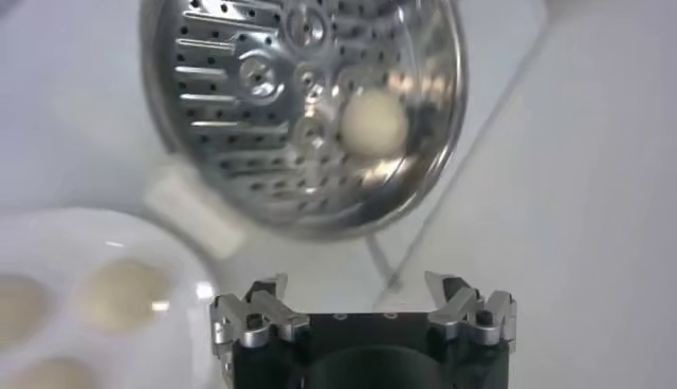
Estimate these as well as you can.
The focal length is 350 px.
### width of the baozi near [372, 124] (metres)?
About 0.070 metres.

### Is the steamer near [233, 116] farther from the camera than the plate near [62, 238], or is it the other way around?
The plate.

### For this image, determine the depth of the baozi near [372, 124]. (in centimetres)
About 35.6 centimetres.

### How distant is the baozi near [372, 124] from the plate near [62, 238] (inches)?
About 14.2 inches.

